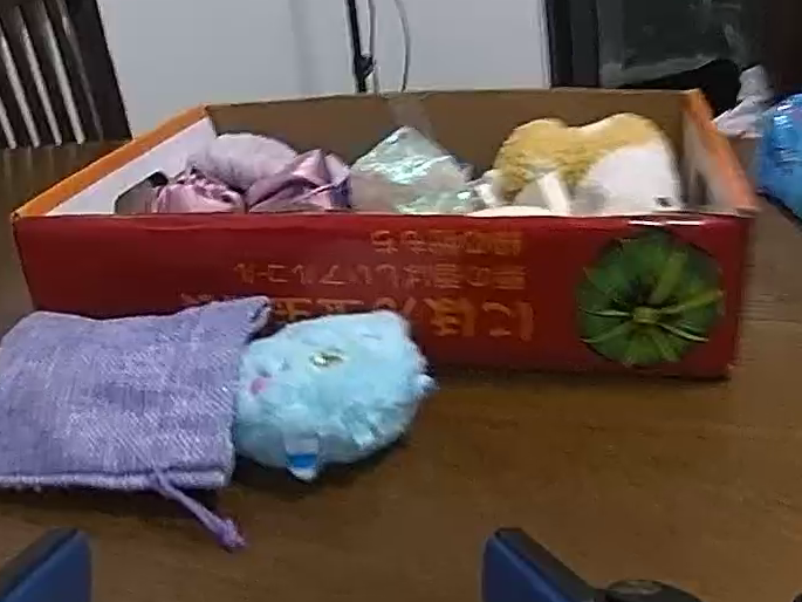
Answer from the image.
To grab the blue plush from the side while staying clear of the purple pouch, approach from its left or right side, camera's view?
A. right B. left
A.
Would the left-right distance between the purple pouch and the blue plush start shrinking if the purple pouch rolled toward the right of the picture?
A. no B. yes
B.
